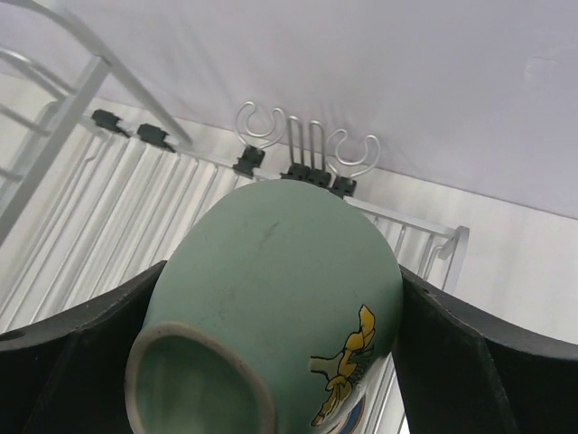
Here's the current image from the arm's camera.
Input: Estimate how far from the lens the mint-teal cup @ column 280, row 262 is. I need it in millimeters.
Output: 92
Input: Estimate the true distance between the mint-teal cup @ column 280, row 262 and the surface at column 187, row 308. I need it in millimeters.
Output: 25
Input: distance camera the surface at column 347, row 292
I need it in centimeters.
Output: 9.4
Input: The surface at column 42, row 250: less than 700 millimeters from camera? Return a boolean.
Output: true
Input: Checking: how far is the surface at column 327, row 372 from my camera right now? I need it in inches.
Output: 3.4
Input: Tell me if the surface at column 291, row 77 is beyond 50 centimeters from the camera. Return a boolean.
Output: false
